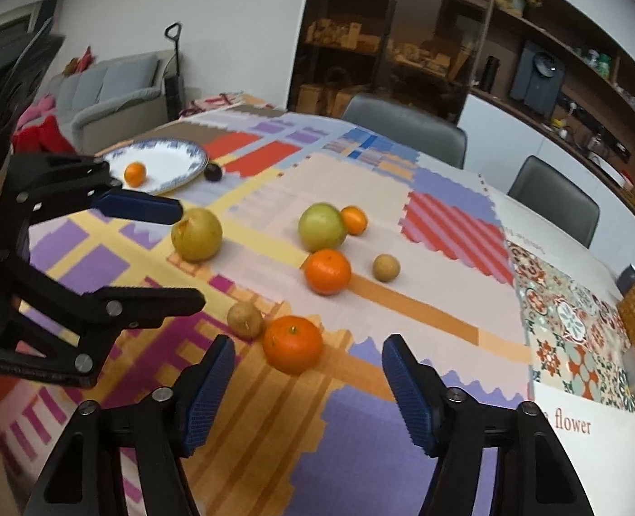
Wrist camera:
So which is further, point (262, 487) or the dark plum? the dark plum
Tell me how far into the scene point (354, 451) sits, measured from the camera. 5.9 inches
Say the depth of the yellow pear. 8.7 inches
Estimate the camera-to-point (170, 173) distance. 13.8 inches
